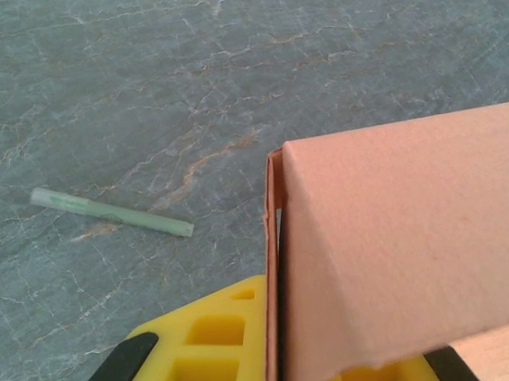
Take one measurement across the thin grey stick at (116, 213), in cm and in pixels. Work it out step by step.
Physical size ≈ 12.4 cm
Endpoints: (30, 194), (193, 230)
Apparent size = √((193 - 30)² + (230 - 194)²) = 167 px
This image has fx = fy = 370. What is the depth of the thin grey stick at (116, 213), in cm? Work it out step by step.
Depth = focal length × physical size / apparent size = 370 × 12.4 / 167 = 27.5 cm
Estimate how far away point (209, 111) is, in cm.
34.6
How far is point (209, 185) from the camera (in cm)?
31.6
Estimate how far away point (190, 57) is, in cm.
36.7
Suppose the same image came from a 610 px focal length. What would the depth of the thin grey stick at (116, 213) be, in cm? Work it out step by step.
Depth = focal length × physical size / apparent size = 610 × 12.4 / 167 = 45.3 cm
